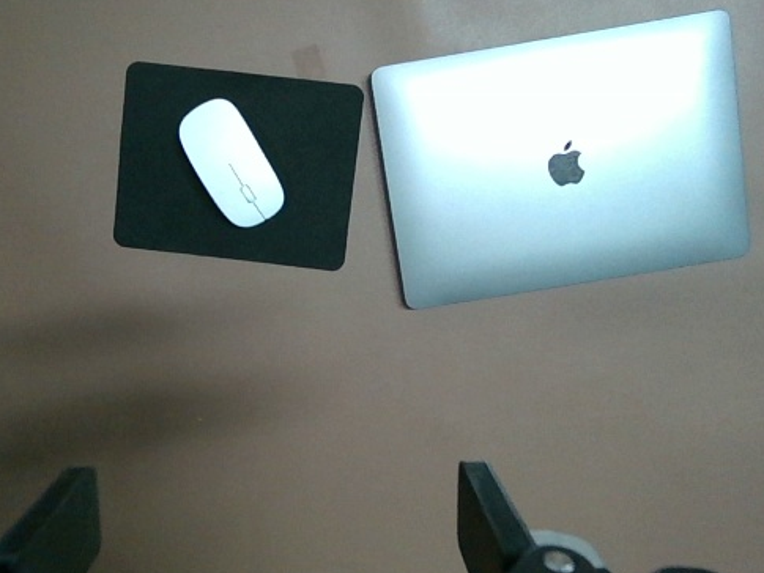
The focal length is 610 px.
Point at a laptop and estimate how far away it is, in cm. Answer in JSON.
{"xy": [564, 161], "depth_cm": 51.7}
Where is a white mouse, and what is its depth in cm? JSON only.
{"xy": [226, 155], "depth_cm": 50.8}
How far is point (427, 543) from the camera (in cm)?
57.0
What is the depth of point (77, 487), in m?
0.14
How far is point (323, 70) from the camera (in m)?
0.52
